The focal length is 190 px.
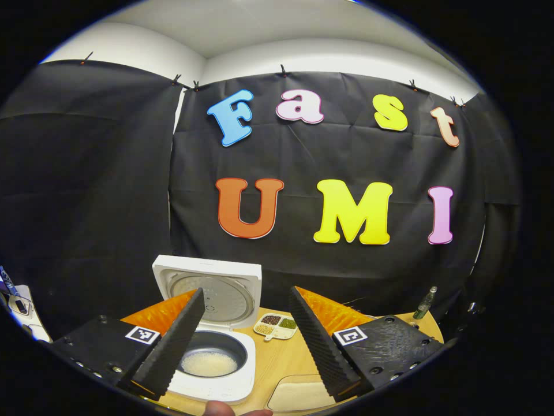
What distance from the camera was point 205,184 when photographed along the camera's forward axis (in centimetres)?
79.5

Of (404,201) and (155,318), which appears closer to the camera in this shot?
(155,318)

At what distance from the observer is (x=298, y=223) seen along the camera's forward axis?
29.26 inches

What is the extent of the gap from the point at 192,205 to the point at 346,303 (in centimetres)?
87.5

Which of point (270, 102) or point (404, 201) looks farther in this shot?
point (270, 102)

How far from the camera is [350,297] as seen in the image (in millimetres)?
680

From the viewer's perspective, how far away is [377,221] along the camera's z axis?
0.68 m

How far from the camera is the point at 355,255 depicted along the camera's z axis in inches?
27.20

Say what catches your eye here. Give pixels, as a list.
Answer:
- white rice cooker (227, 379)

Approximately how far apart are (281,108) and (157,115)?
2.035 feet

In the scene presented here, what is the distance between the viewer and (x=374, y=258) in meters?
0.67

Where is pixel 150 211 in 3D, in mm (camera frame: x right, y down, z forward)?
(-577, 17, 700)

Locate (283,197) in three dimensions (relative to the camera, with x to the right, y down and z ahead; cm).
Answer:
(2.5, -4.9, 75.2)

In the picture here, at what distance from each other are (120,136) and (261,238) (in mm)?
837

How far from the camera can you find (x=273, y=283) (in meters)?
0.74

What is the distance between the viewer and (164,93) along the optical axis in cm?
66.8

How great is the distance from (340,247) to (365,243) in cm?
10.8
